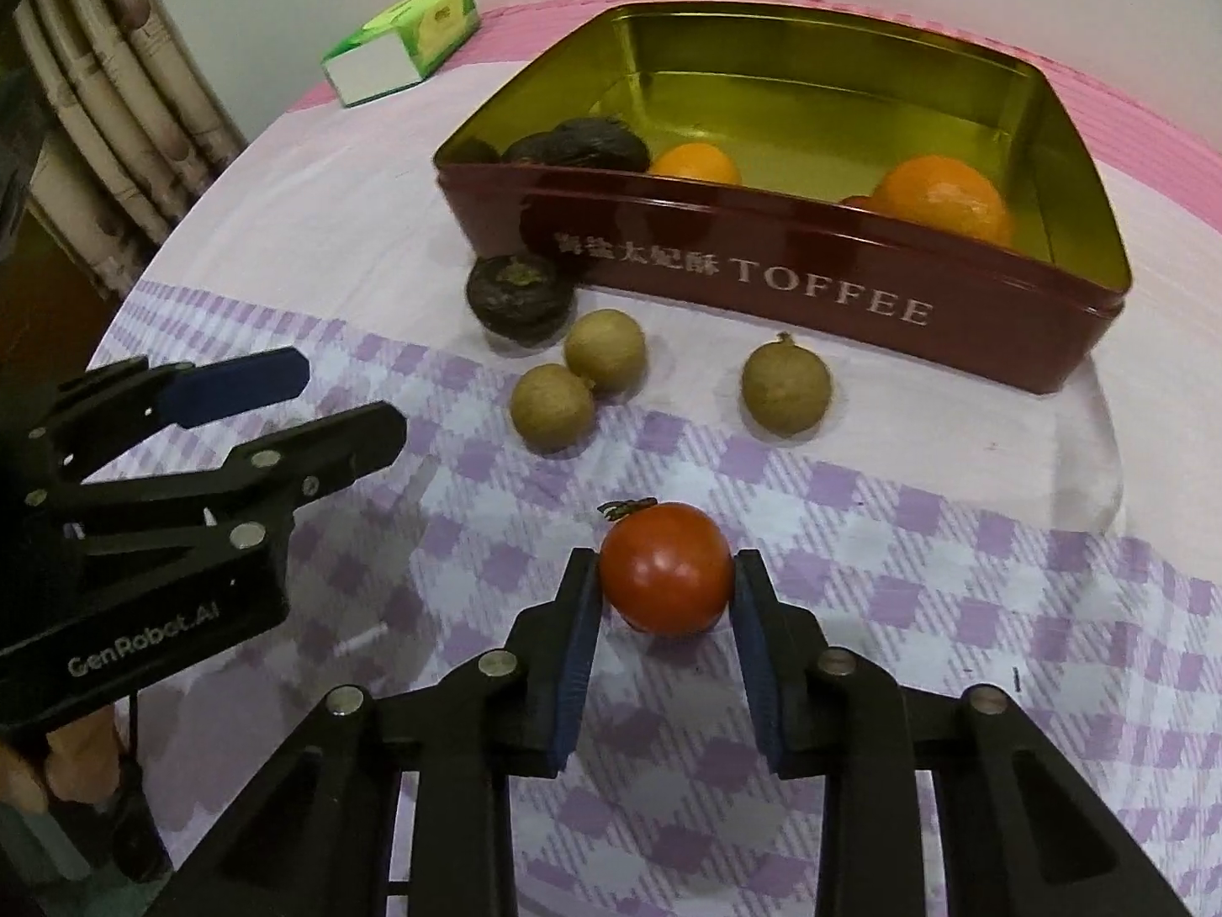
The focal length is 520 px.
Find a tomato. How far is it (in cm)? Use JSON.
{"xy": [667, 565], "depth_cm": 10.7}
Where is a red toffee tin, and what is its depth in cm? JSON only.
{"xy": [835, 299], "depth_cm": 14.3}
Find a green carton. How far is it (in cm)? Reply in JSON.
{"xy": [407, 41], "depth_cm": 28.7}
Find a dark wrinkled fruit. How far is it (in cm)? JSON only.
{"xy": [521, 294], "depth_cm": 15.4}
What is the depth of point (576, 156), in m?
0.15
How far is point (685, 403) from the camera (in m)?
0.15
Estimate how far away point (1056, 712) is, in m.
0.09
